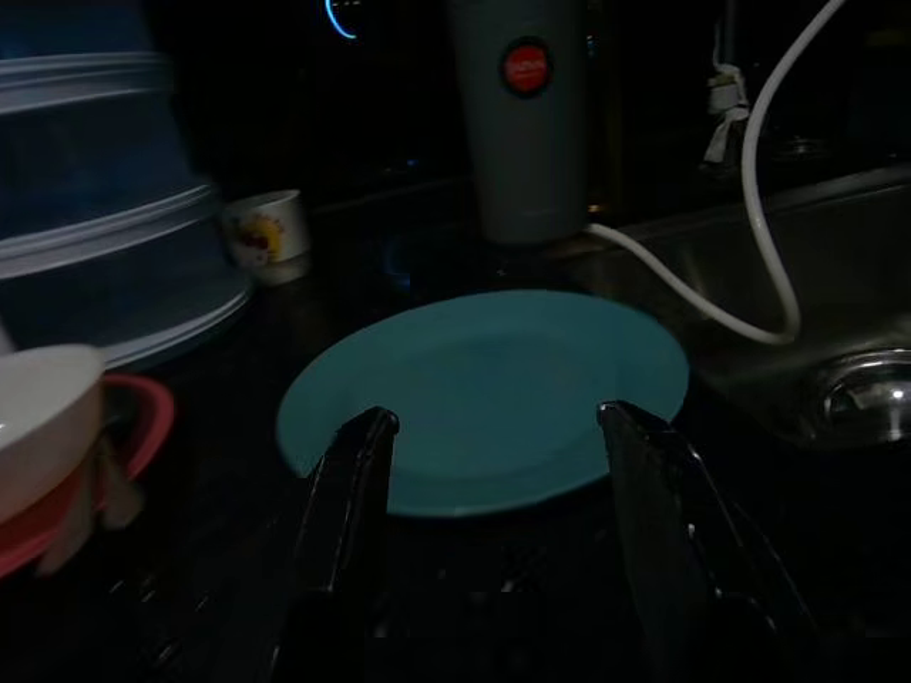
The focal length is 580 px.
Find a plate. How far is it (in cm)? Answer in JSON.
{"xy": [494, 380], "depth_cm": 33.1}
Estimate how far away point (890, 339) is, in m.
0.614
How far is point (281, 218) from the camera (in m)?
0.552
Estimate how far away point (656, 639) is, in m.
0.080
